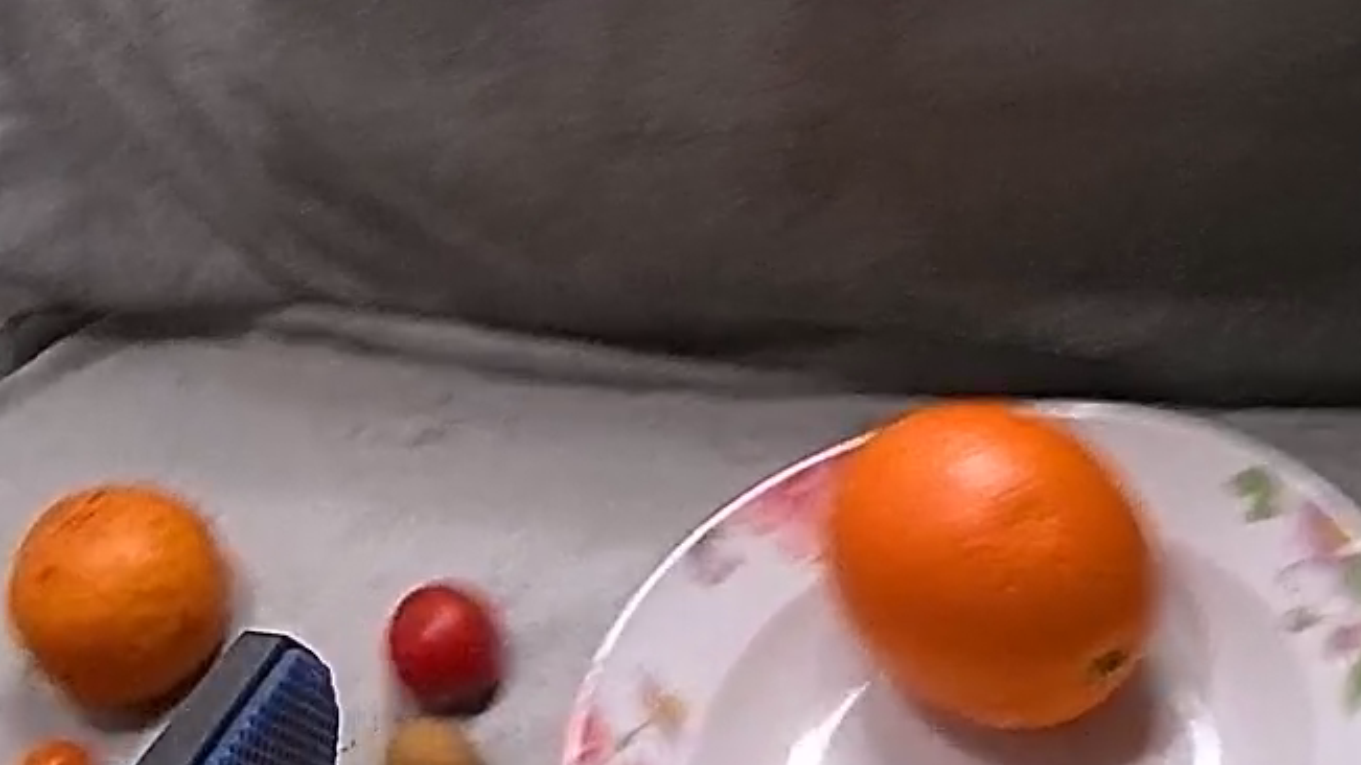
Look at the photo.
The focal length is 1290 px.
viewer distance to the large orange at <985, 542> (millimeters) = 248
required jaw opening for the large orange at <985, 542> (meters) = 0.06
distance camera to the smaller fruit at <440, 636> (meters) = 0.31
